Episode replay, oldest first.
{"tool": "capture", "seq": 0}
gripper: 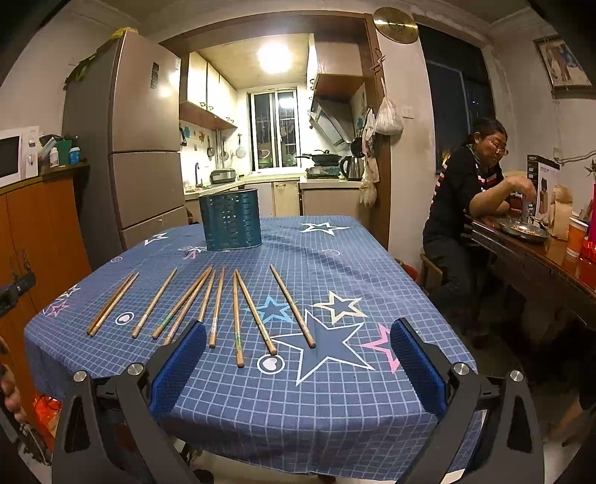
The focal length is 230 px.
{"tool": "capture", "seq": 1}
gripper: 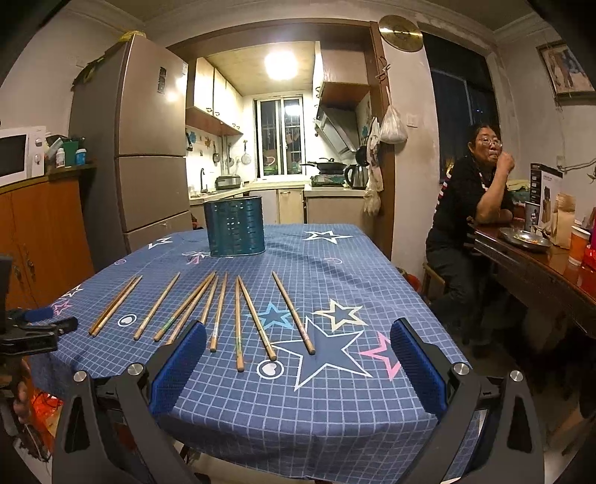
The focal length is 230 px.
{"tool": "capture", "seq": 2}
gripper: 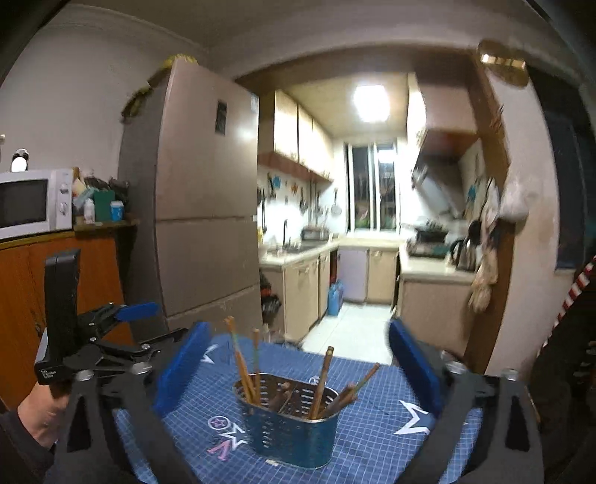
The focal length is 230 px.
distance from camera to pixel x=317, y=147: 251.7 centimeters
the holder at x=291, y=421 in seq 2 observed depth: 22.8 centimeters
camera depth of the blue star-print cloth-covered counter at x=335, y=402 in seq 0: 16.1 centimeters
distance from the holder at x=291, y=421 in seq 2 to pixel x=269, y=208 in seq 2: 227.9 centimeters
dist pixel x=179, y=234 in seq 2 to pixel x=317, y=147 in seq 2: 222.6 centimeters
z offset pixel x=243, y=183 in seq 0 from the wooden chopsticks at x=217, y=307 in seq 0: 260.0 centimeters
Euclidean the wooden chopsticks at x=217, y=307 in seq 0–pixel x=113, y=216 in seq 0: 88.2 centimeters
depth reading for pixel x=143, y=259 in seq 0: 52.0 centimeters
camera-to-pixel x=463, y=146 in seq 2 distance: 117.6 centimeters
